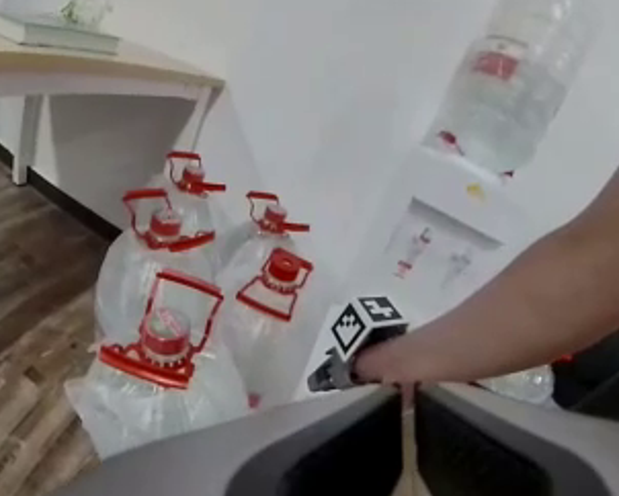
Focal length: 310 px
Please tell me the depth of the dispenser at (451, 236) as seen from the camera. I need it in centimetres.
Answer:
64.4 centimetres.
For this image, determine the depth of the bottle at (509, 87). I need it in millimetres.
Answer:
518 millimetres.
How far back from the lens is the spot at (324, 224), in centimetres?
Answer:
100.1 centimetres.
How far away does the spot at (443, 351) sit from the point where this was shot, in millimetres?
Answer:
284 millimetres.
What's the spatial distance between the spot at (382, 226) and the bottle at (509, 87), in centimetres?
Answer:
42.6 centimetres.
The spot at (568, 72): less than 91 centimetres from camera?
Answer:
Yes.
